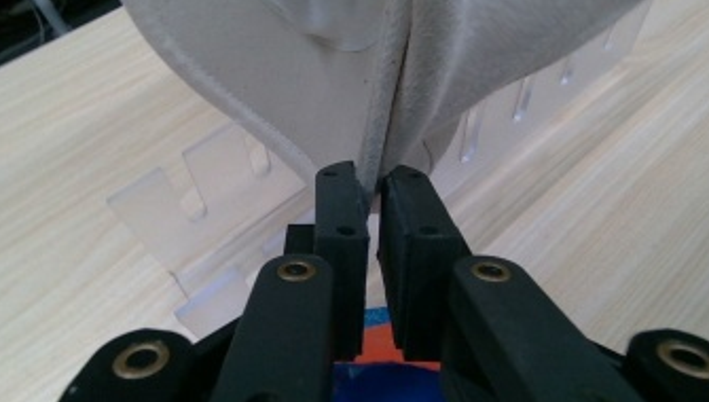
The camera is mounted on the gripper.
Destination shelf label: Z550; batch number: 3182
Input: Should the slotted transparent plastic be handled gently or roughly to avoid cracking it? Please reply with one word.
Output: Gently
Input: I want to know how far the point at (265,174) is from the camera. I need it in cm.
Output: About 23.9cm.
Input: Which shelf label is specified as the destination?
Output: Shelf label Z550
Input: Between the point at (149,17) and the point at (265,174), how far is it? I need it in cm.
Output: About 9.4cm.
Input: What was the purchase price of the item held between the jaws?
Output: The photo cannot show that.
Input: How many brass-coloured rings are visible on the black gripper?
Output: There are four brass-coloured rings visible on the gripper.
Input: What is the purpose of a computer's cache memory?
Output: Cache memory stores frequently used data so that the processor can access it quickly.
